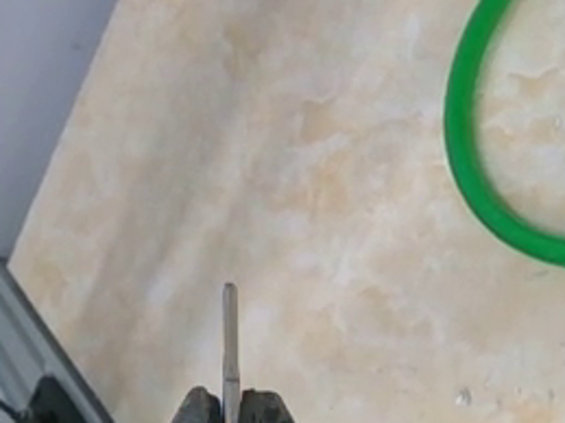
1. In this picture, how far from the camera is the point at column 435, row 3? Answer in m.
0.506 metres
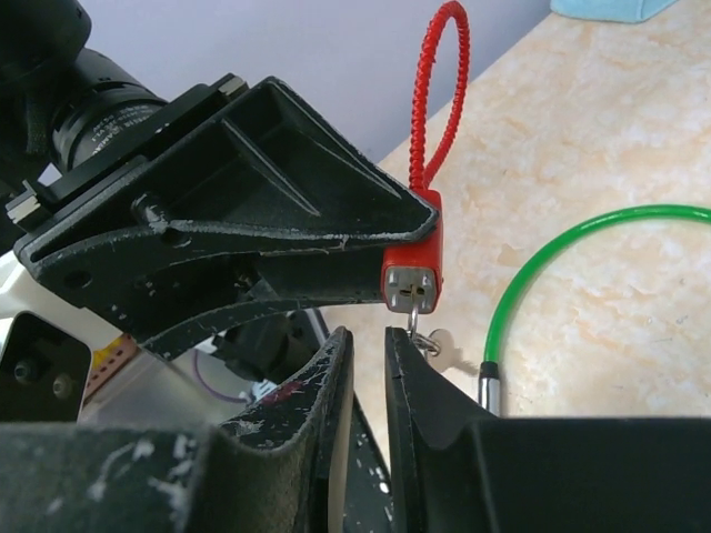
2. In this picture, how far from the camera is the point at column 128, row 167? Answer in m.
0.161 metres
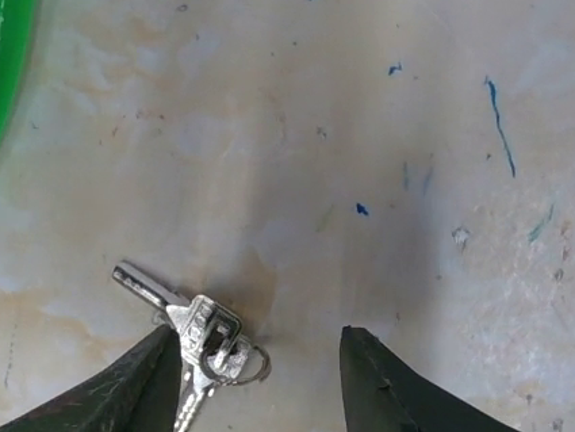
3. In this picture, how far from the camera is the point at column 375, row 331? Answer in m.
0.156 metres
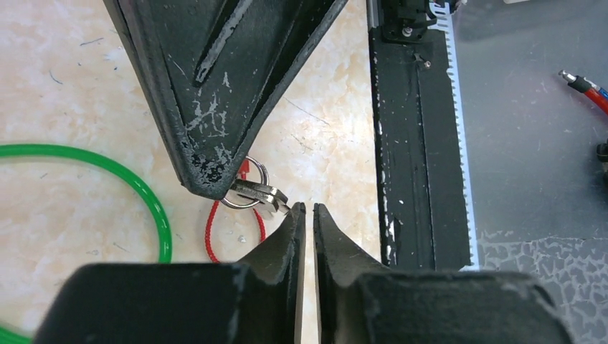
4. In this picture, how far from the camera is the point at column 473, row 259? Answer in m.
0.397 metres
